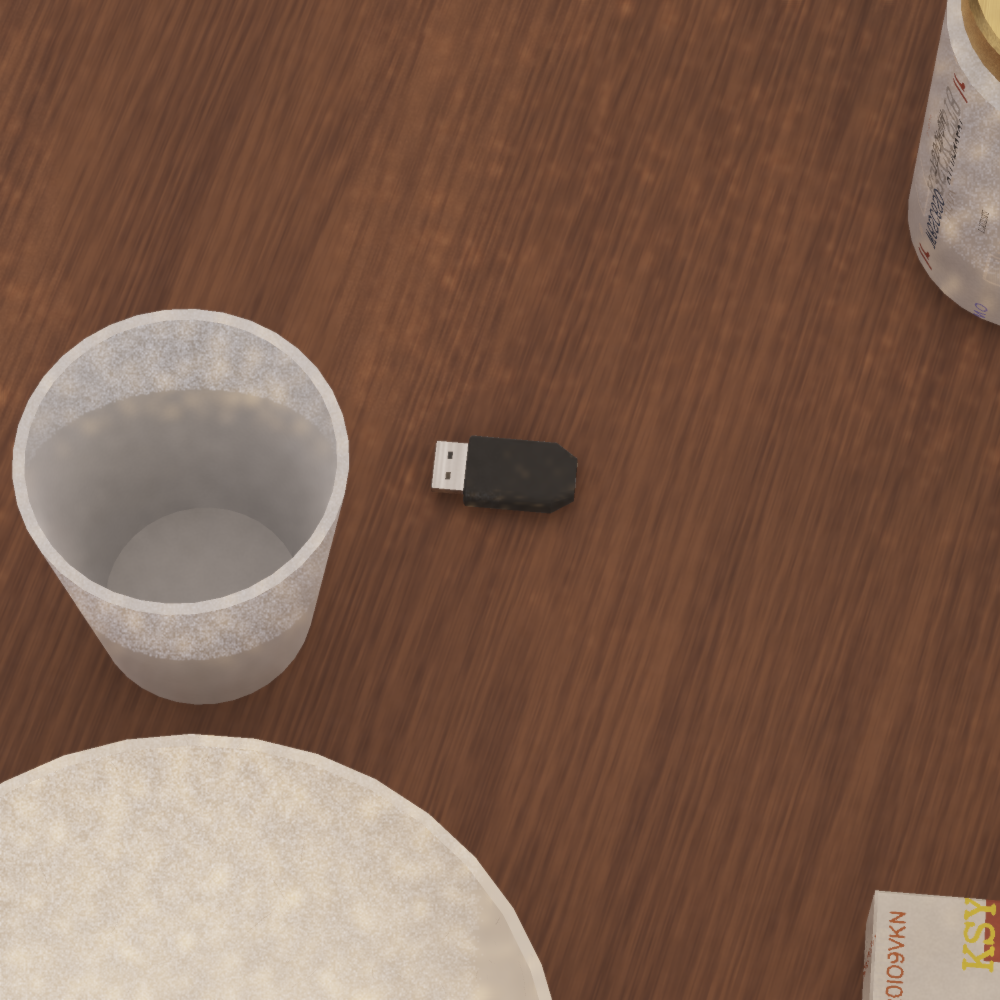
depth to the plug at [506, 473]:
110.7 cm
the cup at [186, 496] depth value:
110.2 cm
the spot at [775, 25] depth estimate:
117.5 cm
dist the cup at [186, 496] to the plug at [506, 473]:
8.7 cm
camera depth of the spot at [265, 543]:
110.4 cm
